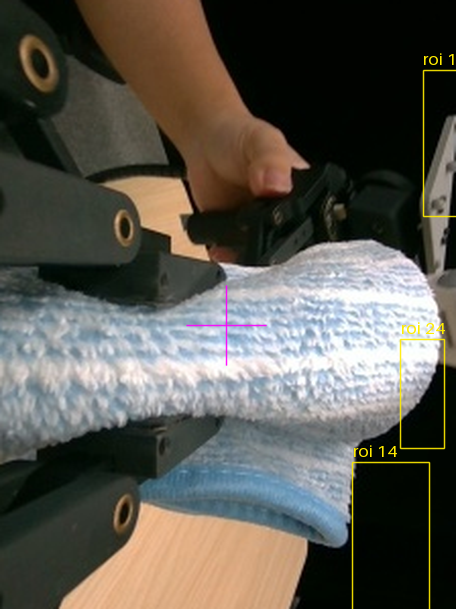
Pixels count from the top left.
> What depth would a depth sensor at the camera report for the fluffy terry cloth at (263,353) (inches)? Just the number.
3.4
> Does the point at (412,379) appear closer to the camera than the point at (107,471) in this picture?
No.
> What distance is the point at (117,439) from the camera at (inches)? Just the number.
3.0
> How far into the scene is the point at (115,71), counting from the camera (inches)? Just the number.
16.9
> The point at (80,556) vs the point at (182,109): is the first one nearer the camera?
Yes.
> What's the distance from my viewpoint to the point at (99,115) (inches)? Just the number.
55.2
